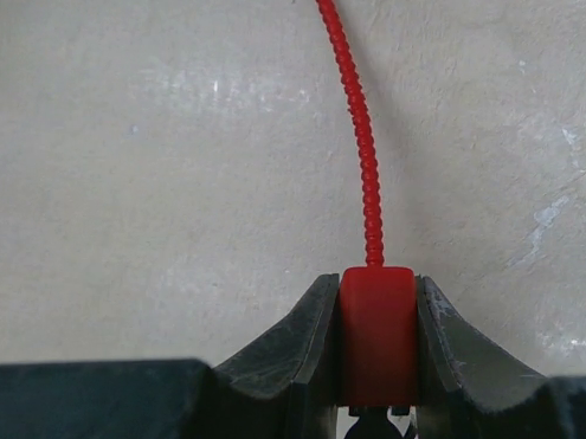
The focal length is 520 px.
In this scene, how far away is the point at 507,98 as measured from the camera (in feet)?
0.522

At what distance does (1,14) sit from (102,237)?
3.55 inches

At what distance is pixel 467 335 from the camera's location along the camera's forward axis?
9.3cm

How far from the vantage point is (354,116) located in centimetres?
15.7

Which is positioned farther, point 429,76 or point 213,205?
point 213,205

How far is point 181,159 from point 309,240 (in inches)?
2.19

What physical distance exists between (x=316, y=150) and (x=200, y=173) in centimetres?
4.4

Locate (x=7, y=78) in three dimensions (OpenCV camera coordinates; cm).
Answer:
(-10.6, -5.3, 21.3)

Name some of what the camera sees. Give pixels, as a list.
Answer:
- ribbed red plastic tie (354, 102)

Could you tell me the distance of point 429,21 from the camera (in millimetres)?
163

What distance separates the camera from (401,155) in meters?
0.173

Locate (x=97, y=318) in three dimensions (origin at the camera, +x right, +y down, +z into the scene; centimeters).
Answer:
(-7.5, 3.9, 21.8)

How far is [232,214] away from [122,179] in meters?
0.045

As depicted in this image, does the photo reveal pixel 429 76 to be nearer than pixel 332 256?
Yes

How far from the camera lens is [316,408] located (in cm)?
8.8

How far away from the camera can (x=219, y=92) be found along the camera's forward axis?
7.42 inches

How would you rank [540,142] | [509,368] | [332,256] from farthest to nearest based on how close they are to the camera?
[332,256] > [540,142] > [509,368]

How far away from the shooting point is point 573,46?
150mm
